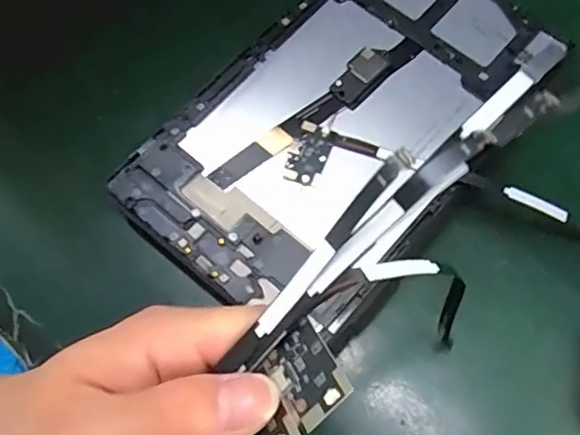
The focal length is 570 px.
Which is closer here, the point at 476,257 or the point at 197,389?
the point at 197,389

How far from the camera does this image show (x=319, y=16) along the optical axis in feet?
1.146

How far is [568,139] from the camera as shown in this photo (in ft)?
1.094

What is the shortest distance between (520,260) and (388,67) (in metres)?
0.134

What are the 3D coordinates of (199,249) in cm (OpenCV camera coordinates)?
(-4.6, 1.8, 30.4)

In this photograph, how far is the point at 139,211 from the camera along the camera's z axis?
316mm

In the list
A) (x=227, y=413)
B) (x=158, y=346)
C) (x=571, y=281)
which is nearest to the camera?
(x=227, y=413)

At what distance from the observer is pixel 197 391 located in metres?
0.171

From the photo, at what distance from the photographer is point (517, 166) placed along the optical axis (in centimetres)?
32.6

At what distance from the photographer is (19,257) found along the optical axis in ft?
1.148

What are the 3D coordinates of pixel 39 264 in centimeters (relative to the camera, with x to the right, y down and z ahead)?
(-14.3, 2.9, 34.8)

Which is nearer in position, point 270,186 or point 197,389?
point 197,389

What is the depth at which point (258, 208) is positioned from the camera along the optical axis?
0.306 meters

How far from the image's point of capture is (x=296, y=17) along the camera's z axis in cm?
35.3

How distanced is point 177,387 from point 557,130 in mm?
277

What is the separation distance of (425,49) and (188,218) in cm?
16.8

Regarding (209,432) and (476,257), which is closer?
(209,432)

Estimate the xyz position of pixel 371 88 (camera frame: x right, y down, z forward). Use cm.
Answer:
(4.8, -7.3, 32.8)

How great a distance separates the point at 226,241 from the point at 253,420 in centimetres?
14.5

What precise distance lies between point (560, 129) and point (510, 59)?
5.4 centimetres

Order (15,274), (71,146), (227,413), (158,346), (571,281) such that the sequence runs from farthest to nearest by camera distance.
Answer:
(71,146)
(15,274)
(571,281)
(158,346)
(227,413)

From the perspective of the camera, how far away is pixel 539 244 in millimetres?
305

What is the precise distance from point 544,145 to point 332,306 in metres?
0.170
